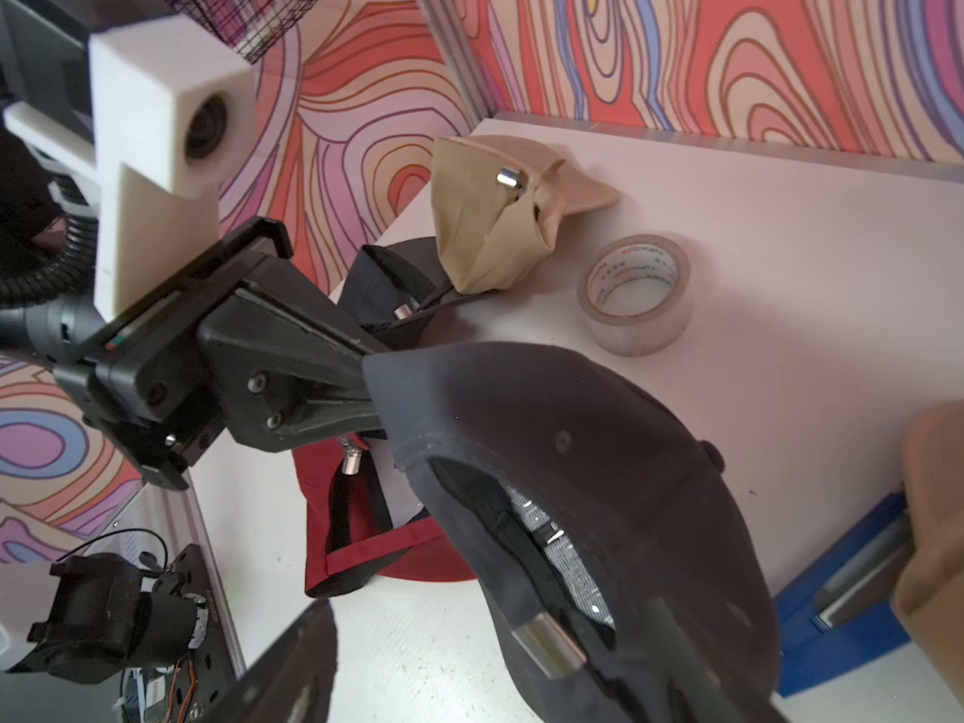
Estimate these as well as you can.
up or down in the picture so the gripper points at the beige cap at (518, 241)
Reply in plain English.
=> That's a move up.
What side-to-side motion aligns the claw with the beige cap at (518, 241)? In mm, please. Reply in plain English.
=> 18 millimeters right, approximately.
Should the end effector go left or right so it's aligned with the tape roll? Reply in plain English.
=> Right for the tape roll.
